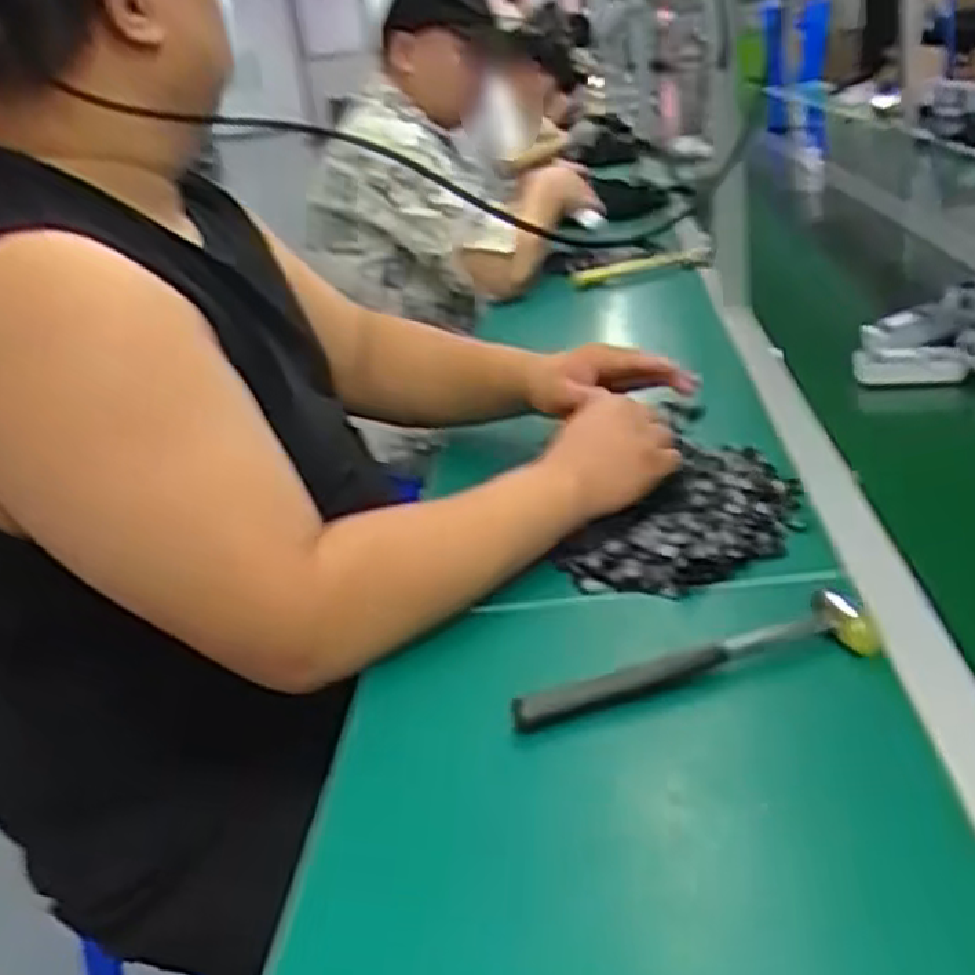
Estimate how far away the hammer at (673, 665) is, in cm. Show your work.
Edges: (514, 700), (872, 619)
True size across the view ≈ 23.8 cm
Apparent size = √((872 - 514)² + (700 - 619)²) = 367 px
Focal length ≈ 1030 px
Distance from the camera = focal length · true size / apparent size = 1030 · 23.8 / 367 = 66.8 cm
